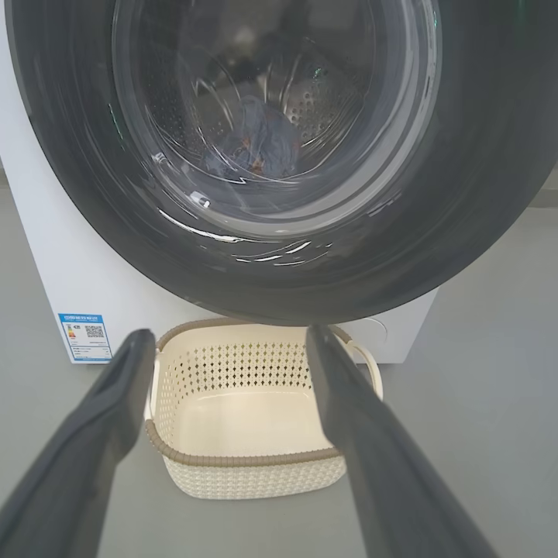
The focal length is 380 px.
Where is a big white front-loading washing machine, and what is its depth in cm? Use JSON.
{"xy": [235, 214], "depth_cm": 44.8}
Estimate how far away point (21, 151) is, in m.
0.406
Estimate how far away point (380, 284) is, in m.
0.372
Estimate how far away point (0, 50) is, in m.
0.347
